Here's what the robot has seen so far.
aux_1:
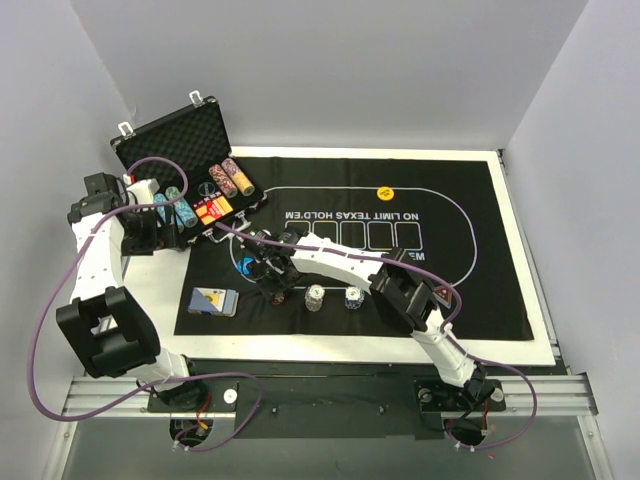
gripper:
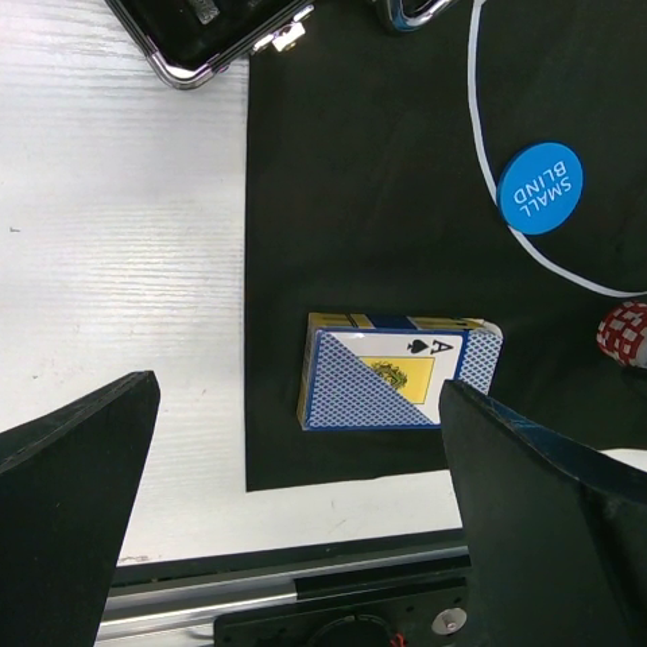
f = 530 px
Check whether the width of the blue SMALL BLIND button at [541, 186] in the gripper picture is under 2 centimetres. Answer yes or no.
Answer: No.
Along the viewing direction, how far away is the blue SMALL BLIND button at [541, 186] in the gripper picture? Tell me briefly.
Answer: 29.1 centimetres or so.
